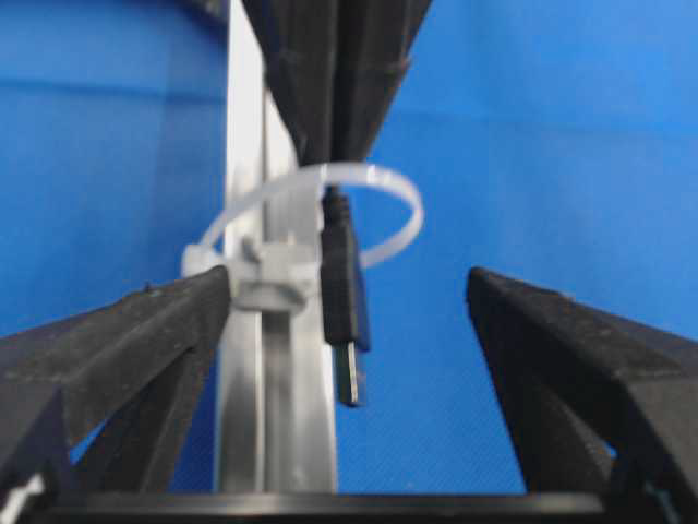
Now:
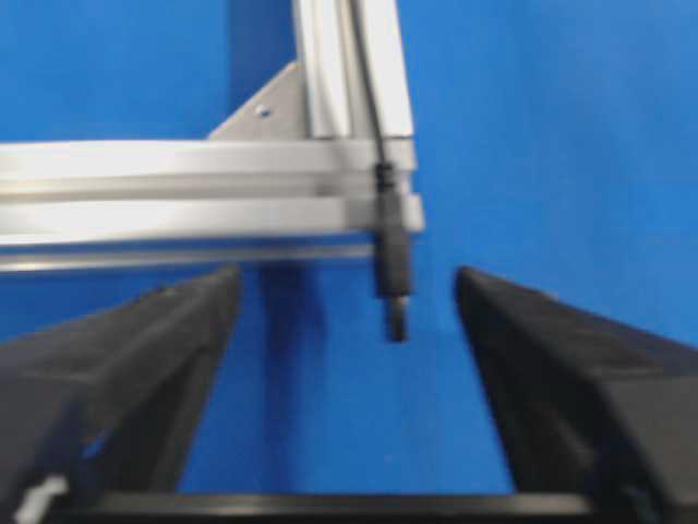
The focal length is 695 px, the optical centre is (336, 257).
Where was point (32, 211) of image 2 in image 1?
out of view
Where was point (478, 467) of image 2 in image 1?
out of view
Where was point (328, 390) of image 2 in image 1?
out of view
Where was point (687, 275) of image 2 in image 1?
out of view
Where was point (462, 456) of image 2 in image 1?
out of view
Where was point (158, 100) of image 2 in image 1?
out of view
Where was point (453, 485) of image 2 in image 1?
out of view
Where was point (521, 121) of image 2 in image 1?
out of view
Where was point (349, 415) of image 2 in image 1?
out of view
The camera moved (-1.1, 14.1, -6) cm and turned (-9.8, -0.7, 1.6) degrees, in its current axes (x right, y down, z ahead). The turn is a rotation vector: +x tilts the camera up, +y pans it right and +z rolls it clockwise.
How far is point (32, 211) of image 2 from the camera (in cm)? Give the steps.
Same point in image 1: out of view, so can't triangulate
Depth by eye ≈ 17.6 cm
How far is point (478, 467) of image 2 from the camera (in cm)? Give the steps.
Same point in image 1: out of view, so can't triangulate
Depth by eye ≈ 19.7 cm
